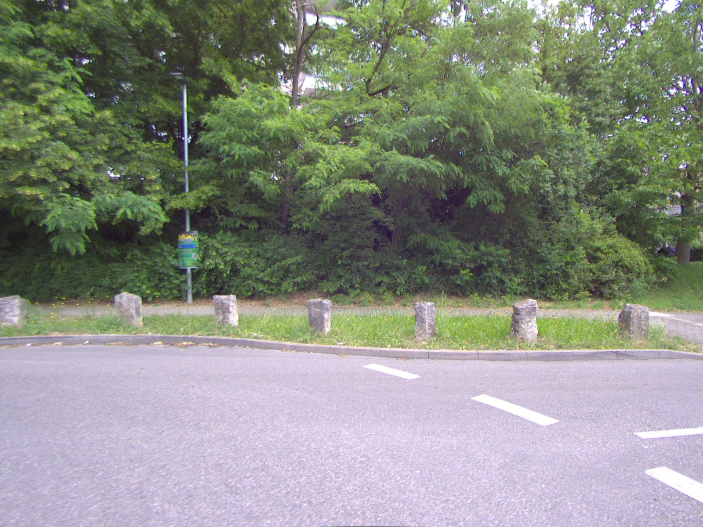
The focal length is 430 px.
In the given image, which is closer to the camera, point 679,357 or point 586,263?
point 679,357

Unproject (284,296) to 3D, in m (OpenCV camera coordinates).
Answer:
(-1.91, 0.89, 12.45)

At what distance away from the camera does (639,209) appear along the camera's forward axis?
534 inches

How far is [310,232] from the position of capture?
15.8m

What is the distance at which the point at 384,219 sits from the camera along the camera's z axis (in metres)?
15.9

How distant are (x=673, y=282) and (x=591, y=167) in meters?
5.10

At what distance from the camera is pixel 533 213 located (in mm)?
14455

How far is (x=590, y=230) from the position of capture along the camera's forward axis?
12.9m

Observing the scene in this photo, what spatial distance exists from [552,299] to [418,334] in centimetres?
644

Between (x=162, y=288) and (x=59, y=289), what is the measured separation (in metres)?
2.71

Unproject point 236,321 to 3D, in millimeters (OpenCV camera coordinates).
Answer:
(-2247, 1092, 8587)

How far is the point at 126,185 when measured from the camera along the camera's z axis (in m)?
10.5

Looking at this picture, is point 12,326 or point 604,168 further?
point 604,168

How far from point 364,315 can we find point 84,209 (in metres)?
6.59

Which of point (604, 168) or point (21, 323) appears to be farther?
point (604, 168)

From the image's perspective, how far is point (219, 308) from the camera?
8.79m

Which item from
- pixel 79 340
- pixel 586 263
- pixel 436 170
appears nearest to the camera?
pixel 79 340

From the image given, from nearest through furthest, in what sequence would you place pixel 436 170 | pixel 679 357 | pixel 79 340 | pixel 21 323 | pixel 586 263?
pixel 679 357 < pixel 79 340 < pixel 21 323 < pixel 436 170 < pixel 586 263

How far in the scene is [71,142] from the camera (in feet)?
34.8

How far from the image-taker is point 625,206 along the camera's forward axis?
14.2 m

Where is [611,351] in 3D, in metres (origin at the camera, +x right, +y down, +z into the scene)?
(4.26, 1.39, 6.86)

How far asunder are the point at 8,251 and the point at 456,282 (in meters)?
12.5

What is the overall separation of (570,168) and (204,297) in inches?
411
